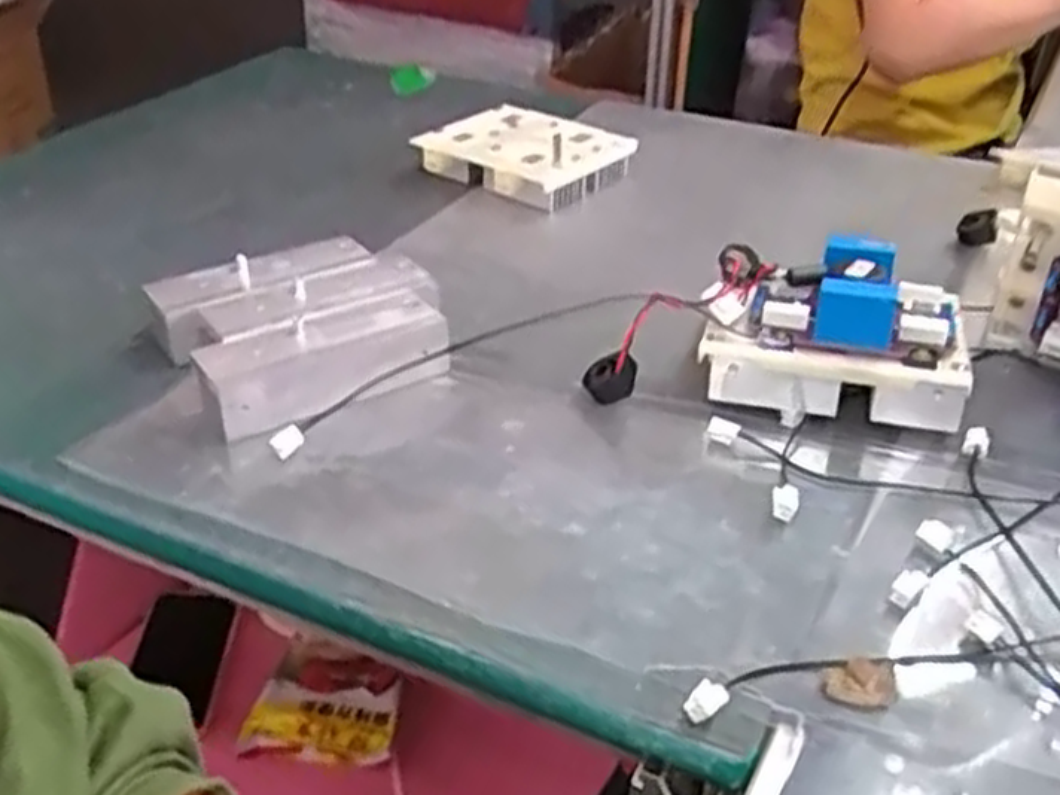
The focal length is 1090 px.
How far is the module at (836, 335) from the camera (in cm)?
56.2
